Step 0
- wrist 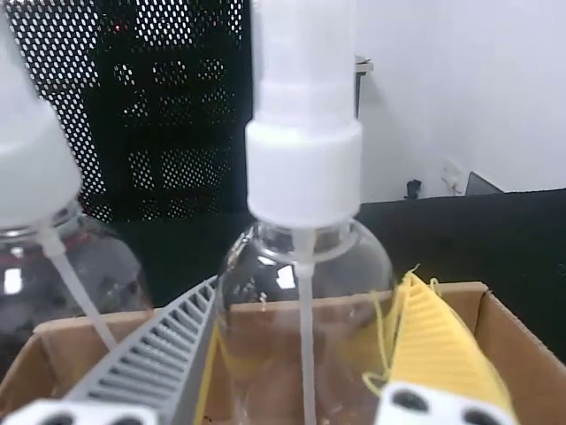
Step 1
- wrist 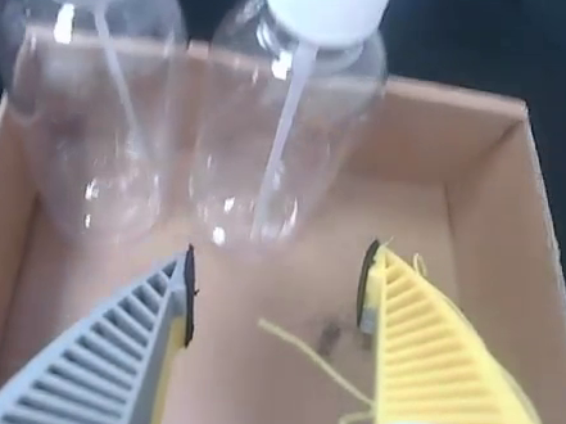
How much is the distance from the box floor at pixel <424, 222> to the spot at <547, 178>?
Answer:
Somewhere around 6.4 cm.
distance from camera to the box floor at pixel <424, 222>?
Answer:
22.7 cm, roughly.
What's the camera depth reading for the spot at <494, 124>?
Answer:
About 20.1 cm.
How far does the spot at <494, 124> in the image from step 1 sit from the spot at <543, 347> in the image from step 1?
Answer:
They're about 7.4 cm apart.
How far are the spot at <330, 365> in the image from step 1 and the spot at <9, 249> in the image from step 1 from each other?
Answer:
Just about 10.8 cm.
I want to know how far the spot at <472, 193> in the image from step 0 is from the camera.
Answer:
That's 125.0 cm.
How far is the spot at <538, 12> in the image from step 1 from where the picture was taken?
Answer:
About 29.4 cm.
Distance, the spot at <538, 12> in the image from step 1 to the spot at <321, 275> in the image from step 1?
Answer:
My estimate is 18.7 cm.
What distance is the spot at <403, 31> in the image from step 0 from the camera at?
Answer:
Roughly 144.9 cm.
